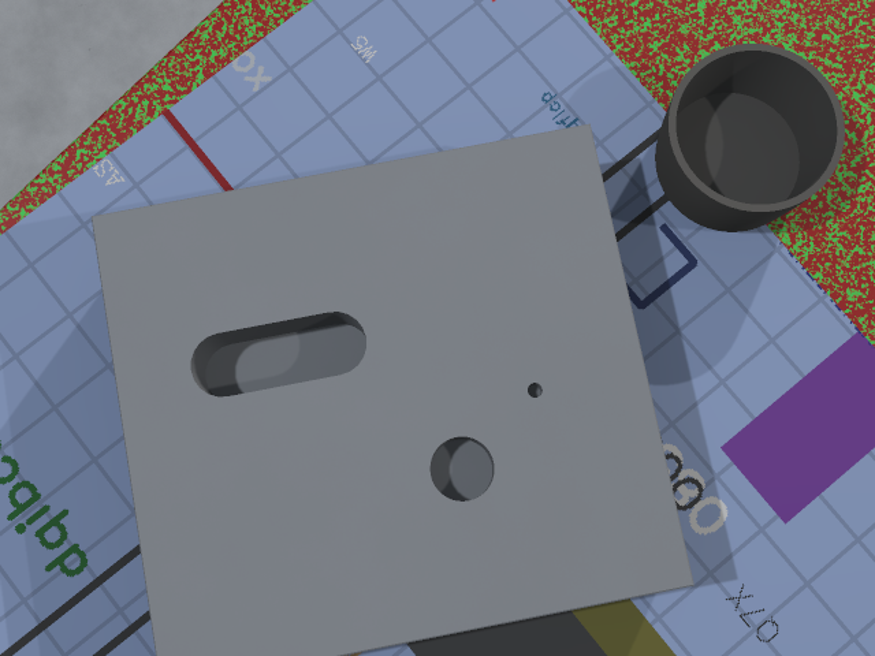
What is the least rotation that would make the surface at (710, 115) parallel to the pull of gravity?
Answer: Approx. 90 deg
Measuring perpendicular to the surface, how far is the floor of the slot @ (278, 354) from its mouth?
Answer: Approx. 2.7 centimeters
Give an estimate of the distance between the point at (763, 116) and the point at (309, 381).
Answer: Approx. 23.0 centimeters
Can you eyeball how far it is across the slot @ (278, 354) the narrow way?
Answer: Approx. 2.4 centimeters
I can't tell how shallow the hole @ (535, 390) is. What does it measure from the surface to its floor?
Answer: Approx. 0.8 centimeters
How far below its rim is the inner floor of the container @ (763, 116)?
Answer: Approx. 4.0 centimeters
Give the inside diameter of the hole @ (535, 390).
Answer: Approx. 0.6 centimeters
